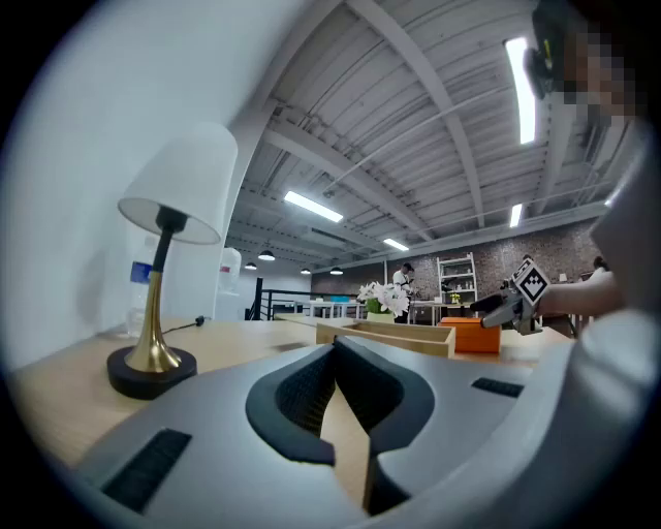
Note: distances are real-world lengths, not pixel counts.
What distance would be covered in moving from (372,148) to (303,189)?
4.565 feet

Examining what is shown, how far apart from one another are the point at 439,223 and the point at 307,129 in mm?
3621

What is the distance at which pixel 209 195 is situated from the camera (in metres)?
0.155

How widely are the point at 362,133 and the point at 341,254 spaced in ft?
11.344

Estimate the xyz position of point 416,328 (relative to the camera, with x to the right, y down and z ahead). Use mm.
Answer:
(157, 119, 256)

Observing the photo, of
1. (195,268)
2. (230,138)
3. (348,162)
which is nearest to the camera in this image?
(230,138)

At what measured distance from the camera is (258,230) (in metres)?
4.013

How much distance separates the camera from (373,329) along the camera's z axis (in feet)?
1.048

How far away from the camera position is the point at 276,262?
4.940 meters

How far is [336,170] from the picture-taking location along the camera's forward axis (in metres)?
1.886

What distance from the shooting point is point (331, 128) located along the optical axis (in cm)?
155.1

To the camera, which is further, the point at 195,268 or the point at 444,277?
the point at 444,277

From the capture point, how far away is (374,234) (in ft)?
13.848

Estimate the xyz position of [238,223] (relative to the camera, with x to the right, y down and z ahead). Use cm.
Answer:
(-250.8, -108.2, 372.9)

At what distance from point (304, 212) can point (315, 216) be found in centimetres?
29.3

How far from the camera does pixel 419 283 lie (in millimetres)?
3771

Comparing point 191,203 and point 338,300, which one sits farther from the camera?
point 338,300
